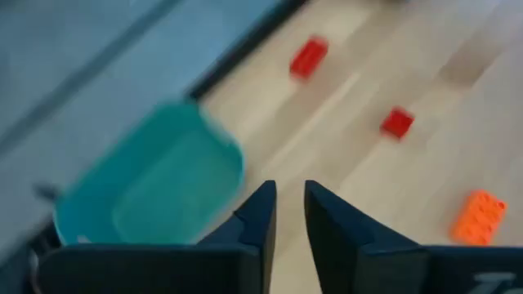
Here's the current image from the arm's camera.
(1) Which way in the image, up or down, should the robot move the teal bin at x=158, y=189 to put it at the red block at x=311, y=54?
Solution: Up
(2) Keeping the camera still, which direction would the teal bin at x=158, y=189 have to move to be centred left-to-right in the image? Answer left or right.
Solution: Right
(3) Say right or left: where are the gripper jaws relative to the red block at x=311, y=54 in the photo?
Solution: Left
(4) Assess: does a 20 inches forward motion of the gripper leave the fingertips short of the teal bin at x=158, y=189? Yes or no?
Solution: No
